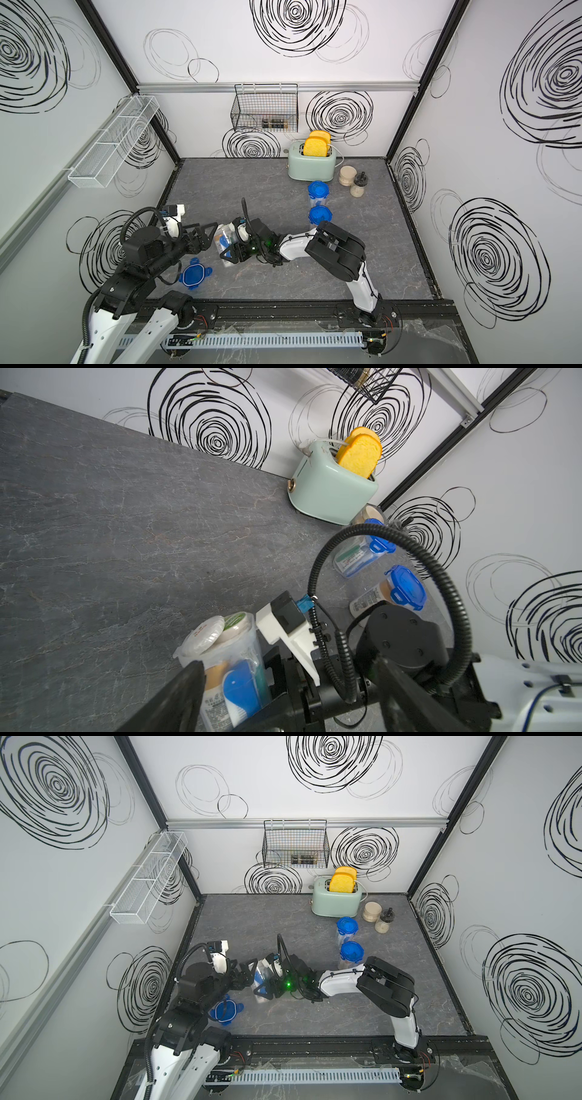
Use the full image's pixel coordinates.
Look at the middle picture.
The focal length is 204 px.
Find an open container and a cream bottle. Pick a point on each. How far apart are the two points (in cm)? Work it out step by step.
Open container: pixel (248, 645), depth ~ 20.4 cm
Cream bottle: pixel (216, 702), depth ~ 18.7 cm
Difference in the image plane ~ 5.0 cm
Depth difference = 20.4 - 18.7 = 1.7 cm
Total distance = sqrt(difference in the image plane**2 + depth difference**2) = sqrt(5.0**2 + 1.7**2) = 5.3 cm
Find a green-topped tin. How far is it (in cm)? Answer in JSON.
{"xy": [236, 620], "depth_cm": 20.9}
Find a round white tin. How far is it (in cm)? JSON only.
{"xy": [204, 636], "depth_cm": 18.7}
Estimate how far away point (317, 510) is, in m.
0.598
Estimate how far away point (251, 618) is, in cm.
21.8
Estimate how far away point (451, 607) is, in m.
0.141
